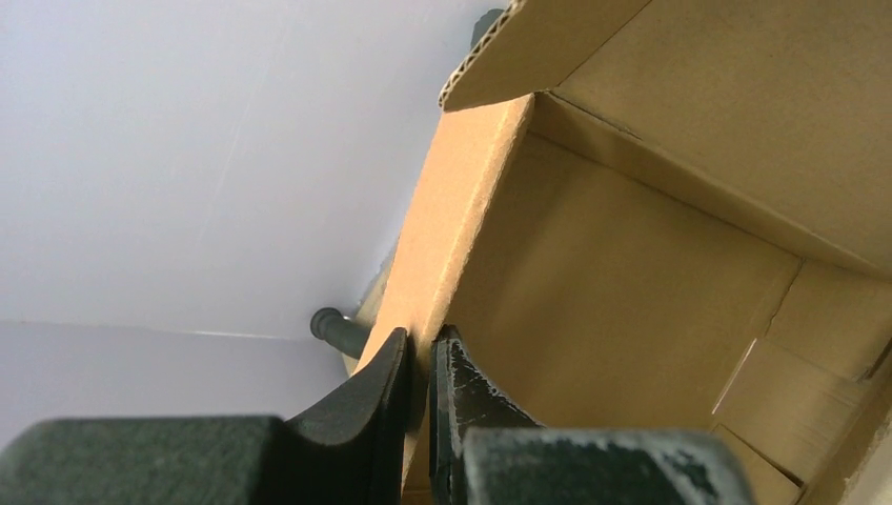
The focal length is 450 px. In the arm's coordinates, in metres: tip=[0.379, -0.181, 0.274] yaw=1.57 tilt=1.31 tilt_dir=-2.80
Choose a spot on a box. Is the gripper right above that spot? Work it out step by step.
Box: pixel (645, 244)
Spot straight below the gripper: (696, 361)
Offset right in the picture: about 0.014 m (as if seen from straight overhead; perspective puts the point's pixel left of the landing spot)
Offset up in the picture: about 0.055 m
Picture right, in the arm's axes = (cos(yaw), sin(yaw)) = (cos(1.57), sin(1.57)) = (0.001, 1.000)
Picture up, in the arm's axes = (-sin(yaw), cos(yaw)) = (-1.000, 0.001)
Move = offset right * picture right + offset up * picture up = 0.014 * (0.001, 1.000) + 0.055 * (-1.000, 0.001) = (-0.055, 0.014) m
Target = tip + move = (0.379, -0.181) + (-0.055, 0.014) = (0.324, -0.167) m
Distance to move = sqrt((-0.055)^2 + 0.014^2) = 0.057 m
Lined up (within 0.02 m)? 0.057 >= 0.02, so no
